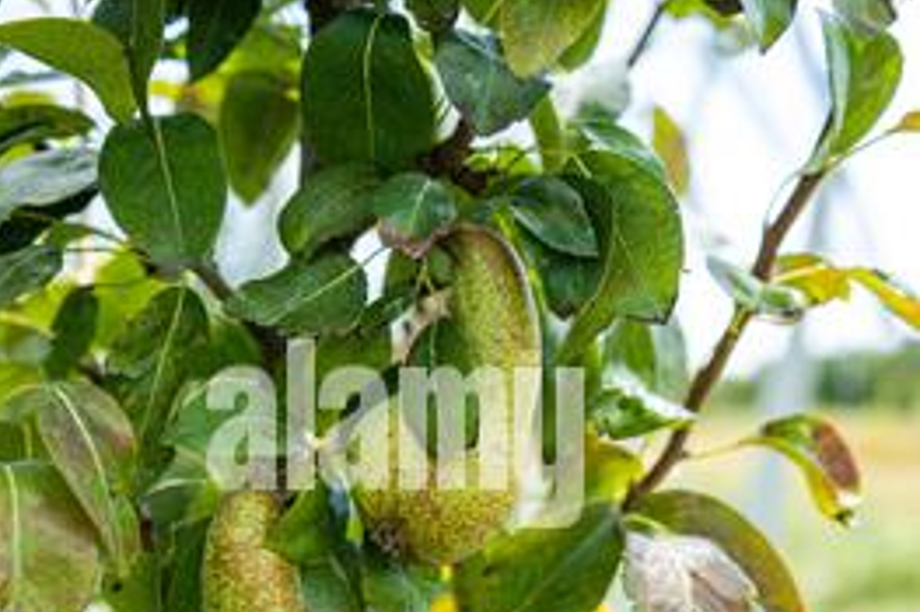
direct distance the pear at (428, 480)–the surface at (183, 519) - 0.154 m
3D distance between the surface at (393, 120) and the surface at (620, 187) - 0.087 m
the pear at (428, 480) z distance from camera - 1.048 m
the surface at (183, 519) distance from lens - 1.172 m
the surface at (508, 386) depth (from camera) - 1.064 m
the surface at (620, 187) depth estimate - 1.075 m
